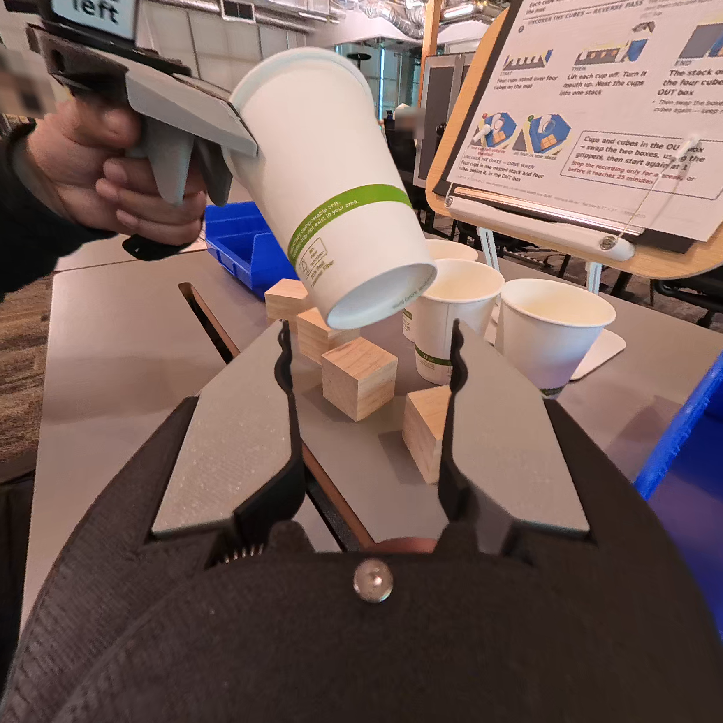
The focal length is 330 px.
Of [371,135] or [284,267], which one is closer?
[371,135]

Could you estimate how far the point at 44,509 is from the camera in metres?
0.239

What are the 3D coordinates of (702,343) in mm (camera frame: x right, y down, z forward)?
(458, -26, 429)

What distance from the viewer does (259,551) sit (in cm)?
7.1

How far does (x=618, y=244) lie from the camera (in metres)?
0.268

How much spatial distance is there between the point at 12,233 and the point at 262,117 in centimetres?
23.1

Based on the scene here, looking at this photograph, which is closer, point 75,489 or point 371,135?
point 371,135

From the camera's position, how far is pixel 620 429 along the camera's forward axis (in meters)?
0.305

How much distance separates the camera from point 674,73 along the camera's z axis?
9.97 inches

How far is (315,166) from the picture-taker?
14.5 centimetres

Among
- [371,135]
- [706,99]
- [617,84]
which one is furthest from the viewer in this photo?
[617,84]

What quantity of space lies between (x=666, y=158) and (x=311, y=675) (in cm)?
39.3

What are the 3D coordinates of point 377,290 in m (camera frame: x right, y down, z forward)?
(0.008, -0.036, 0.165)

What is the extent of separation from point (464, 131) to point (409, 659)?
50.7cm

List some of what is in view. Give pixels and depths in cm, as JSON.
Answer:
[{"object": "instruction board", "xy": [618, 85], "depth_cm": 28.2}, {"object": "grey table", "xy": [127, 341], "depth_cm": 41.0}, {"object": "blue bin", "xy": [242, 239], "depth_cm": 61.4}]

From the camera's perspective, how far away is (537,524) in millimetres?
61

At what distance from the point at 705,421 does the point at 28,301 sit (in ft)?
9.499

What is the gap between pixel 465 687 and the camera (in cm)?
4.1
